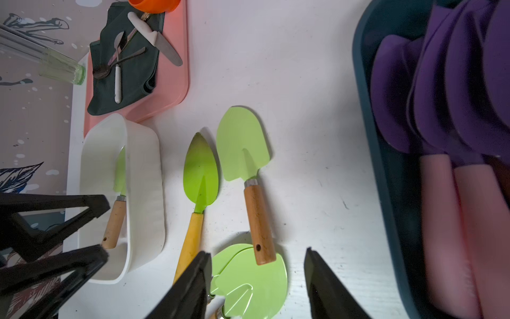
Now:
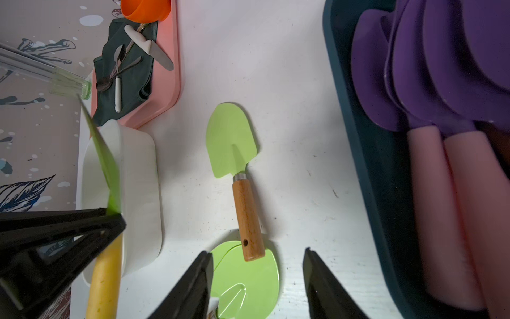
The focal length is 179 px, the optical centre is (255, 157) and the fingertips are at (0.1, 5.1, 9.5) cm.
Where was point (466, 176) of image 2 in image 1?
[473, 205]
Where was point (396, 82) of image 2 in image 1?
[416, 110]
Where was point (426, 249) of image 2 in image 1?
[432, 265]
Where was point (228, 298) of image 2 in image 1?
[234, 298]
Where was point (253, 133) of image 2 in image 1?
[266, 139]
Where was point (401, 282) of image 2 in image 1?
[412, 291]
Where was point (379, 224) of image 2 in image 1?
[396, 241]
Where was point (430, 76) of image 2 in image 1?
[449, 110]
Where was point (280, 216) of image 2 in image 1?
[290, 222]
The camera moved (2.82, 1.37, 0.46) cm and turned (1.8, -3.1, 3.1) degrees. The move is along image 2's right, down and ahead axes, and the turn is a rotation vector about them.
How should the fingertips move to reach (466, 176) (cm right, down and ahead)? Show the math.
Match in image 1: (473, 205)
Lens distortion: small
Corrected for the turn = (473, 205) rotated by (-1.8, 3.1, -3.1) degrees = (504, 202)
Disparity in x = 504 - 466 = 38 px
Pixels from centre = 504 - 255 = 249 px
Depth = (focal length * move right - pixels from centre * move ahead) / disparity = (179 * 2.82 - 249 * 0.46) / 38 = (504.78 - 114.54) / 38 = 390.24 / 38 = 10.3 cm
Right of the camera = (x - centre x) * depth / focal length = (466 - 255) * 10.3 / 179 = 12.1 cm
Down from the camera = (y - centre y) * depth / focal length = (176 - 157) * 10.3 / 179 = 1.1 cm
Offset = (right, down, depth) - fingertips = (12.1, 1.1, 10.3) - (0.1, 5.1, 9.5) = (12.0, -4.0, 0.8) cm
Between the fingers? no
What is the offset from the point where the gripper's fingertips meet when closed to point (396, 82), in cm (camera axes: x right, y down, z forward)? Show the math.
Match in image 1: (416, 110)
Lens distortion: small
Corrected for the turn = (416, 110) rotated by (-1.8, 3.1, -3.1) degrees = (430, 104)
Disparity in x = 430 - 396 = 34 px
Pixels from centre = 430 - 255 = 175 px
Depth = (focal length * move right - pixels from centre * move ahead) / disparity = (179 * 2.82 - 175 * 0.46) / 34 = (504.78 - 80.5) / 34 = 424.28 / 34 = 12.5 cm
Right of the camera ≈ 9.9 cm
Down from the camera ≈ -4.9 cm
Offset = (right, down, depth) - fingertips = (9.9, -4.9, 12.5) - (0.1, 5.1, 9.5) = (9.8, -10.0, 3.0) cm
Between the fingers? no
